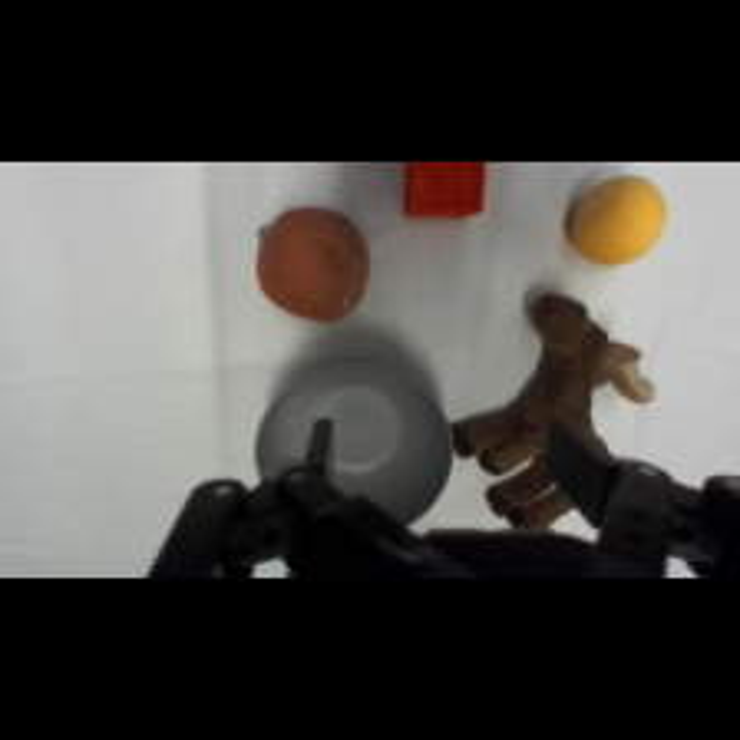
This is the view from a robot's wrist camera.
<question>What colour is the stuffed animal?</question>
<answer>The stuffed animal is mostly brown.</answer>
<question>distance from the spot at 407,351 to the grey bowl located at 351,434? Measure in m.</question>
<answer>Straight line: 0.10 m.</answer>
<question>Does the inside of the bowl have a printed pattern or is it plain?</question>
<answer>The inside of the bowl is plain, with no printed pattern.</answer>
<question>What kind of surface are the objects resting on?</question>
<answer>A plain white cloth-like surface.</answer>
